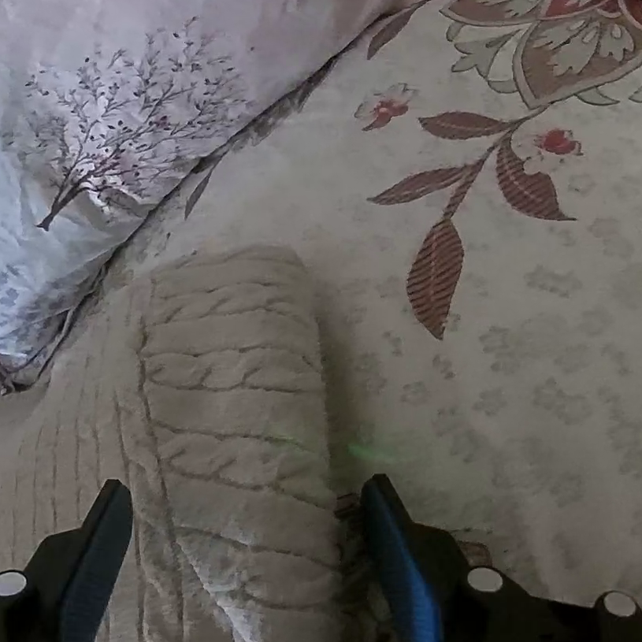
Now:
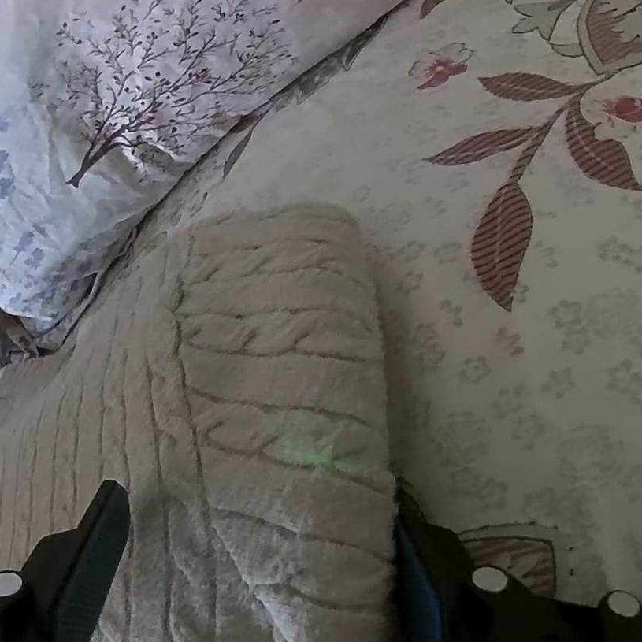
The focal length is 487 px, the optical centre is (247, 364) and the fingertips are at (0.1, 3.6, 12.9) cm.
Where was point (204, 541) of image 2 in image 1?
[171, 556]
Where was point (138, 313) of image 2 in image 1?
[107, 349]
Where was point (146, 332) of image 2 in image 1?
[114, 368]
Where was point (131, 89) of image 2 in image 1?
[96, 137]
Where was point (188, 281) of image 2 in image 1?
[151, 323]
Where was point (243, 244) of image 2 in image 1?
[201, 287]
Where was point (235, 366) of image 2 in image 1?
[193, 400]
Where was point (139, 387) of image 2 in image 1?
[110, 419]
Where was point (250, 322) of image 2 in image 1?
[206, 360]
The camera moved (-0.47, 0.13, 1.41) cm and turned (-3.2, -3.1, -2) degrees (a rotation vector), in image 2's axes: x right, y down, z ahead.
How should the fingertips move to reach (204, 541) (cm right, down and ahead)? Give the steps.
Match in image 1: (171, 556)
Lens distortion: too large to triangulate
Estimated depth ≈ 10.5 cm
Right of the camera ≈ -1.0 cm
Down from the camera ≈ 4.0 cm
Offset = (right, down, depth) - fingertips = (-1.0, 4.0, 10.5) - (0.1, 3.6, 12.9) = (-1.1, 0.4, -2.4) cm
Between the fingers? yes
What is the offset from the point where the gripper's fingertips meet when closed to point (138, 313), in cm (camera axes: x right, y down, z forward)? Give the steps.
Match in image 1: (107, 349)
Lens distortion: small
Corrected for the turn = (107, 349) rotated by (3.2, 3.1, 2) degrees = (136, 318)
Parallax in y = 318 - 313 = 5 px, too small to triangulate
Estimated depth ≈ 16.6 cm
Right of the camera = (x - centre x) × depth / focal length = (138 - 247) × 16.6 / 487 = -3.7 cm
Down from the camera = (y - centre y) × depth / focal length = (313 - 364) × 16.6 / 487 = -1.7 cm
Offset = (right, down, depth) - fingertips = (-3.7, -1.7, 16.6) - (0.1, 3.6, 12.9) = (-3.8, -5.3, 3.7) cm
Between the fingers? no
